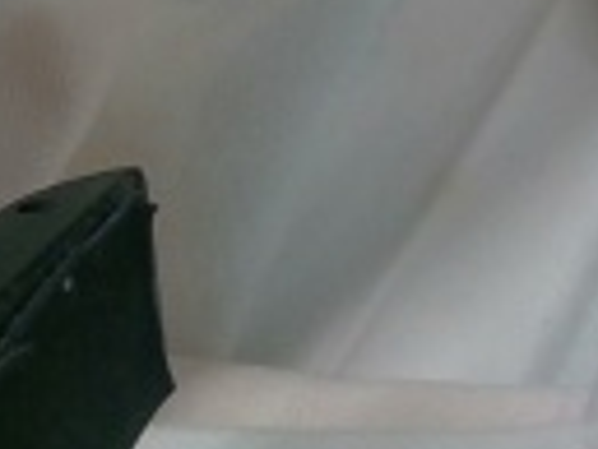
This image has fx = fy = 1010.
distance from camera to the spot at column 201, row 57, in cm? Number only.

17.6

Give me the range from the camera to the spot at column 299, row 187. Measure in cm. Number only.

18.3

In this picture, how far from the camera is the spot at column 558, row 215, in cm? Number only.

19.0

